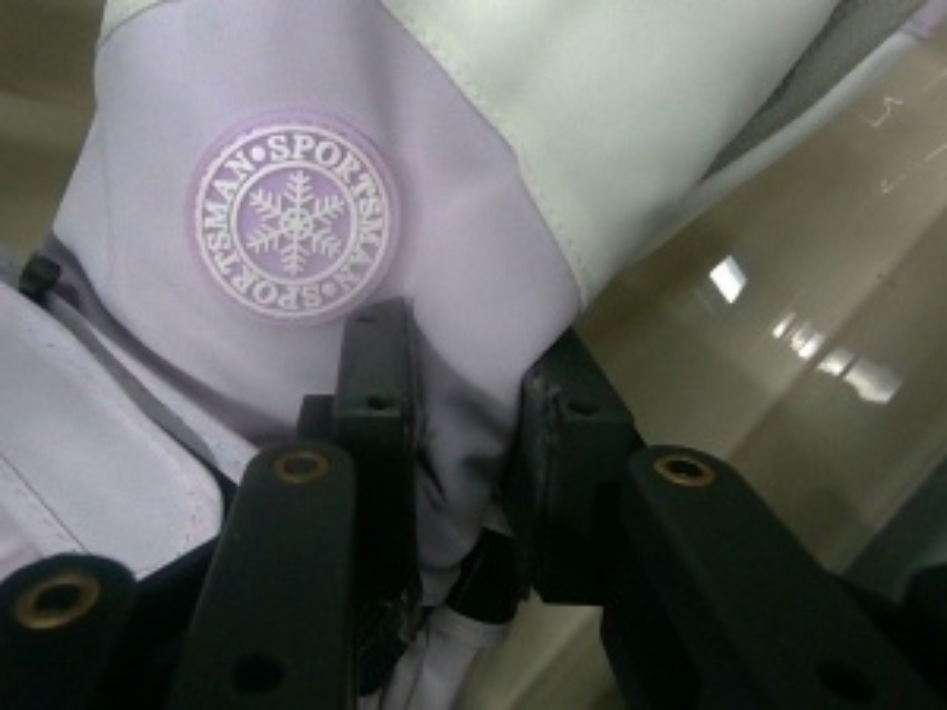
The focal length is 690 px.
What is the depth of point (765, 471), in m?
0.14
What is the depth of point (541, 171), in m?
0.08
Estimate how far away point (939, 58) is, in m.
0.15
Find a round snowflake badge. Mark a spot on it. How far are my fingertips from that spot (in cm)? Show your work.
Where the fingertips would meet: at (438, 370), depth ≈ 11.2 cm
Round snowflake badge: at (295, 222), depth ≈ 8.2 cm
Forward = object depth − fingertip depth = 8.2 − 11.2 = -3.0 cm
Right of the fingertips ≈ -1.9 cm
Down from the fingertips ≈ -1.9 cm
Distance = √(forward² + right² + down²) = √((-3.0)² + (-1.9)² + (-1.9)²) = 4.0 cm
